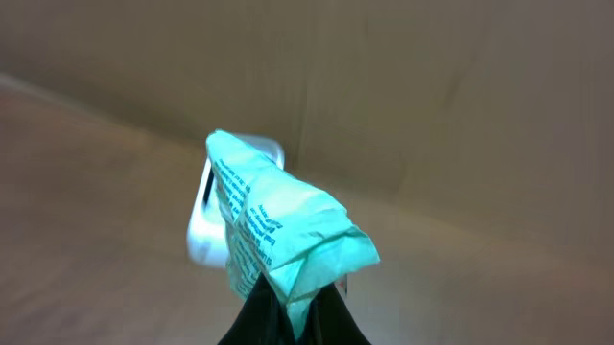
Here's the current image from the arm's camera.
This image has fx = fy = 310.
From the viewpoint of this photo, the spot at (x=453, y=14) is 26.3cm away.
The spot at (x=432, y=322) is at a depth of 34.0cm.
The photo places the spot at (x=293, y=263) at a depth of 7.8cm.
